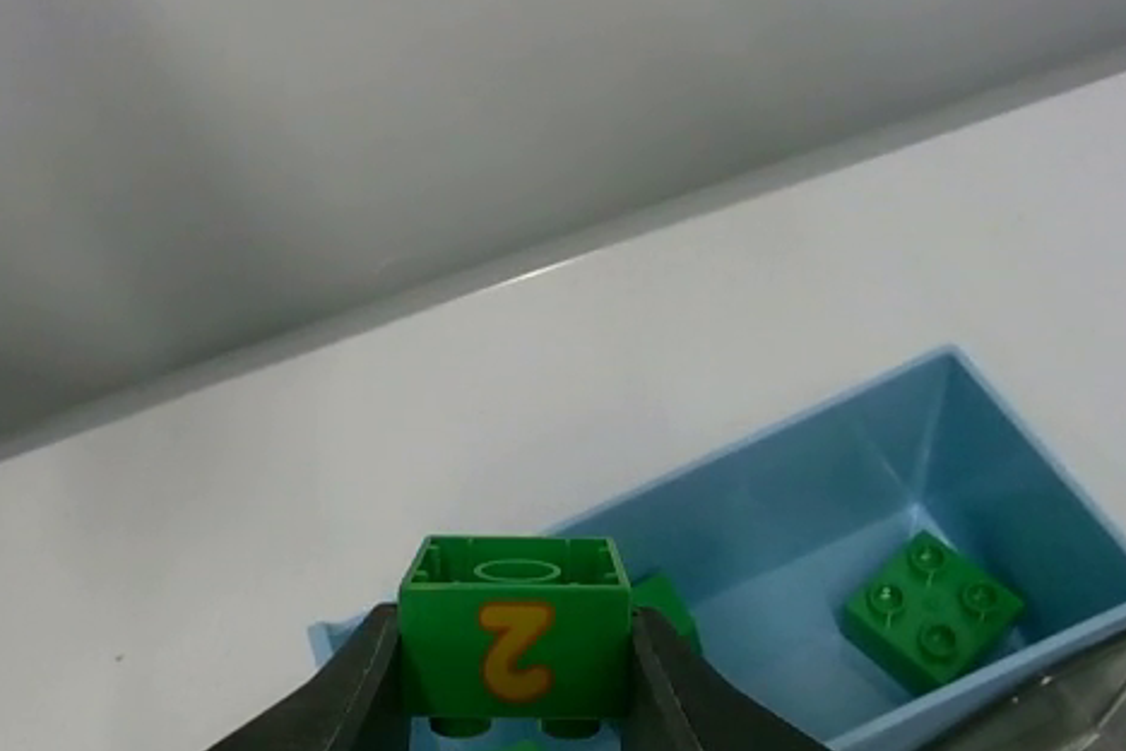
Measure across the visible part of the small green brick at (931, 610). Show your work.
True size: about 3.4 cm
Endpoints: (882, 665), (972, 566)
Apparent size = sqrt((972 - 882)^2 + (665 - 566)^2) = 134 px
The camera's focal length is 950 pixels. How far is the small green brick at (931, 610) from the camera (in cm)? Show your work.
Depth = focal length * true size / apparent size = 950 * 3.4 / 134 = 24.1 cm
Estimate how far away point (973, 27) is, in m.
0.436
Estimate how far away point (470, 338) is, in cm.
35.6
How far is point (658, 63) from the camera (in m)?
0.418
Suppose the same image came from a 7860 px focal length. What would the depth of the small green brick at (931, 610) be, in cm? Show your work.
Depth = focal length * true size / apparent size = 7860 * 3.4 / 134 = 199.4 cm
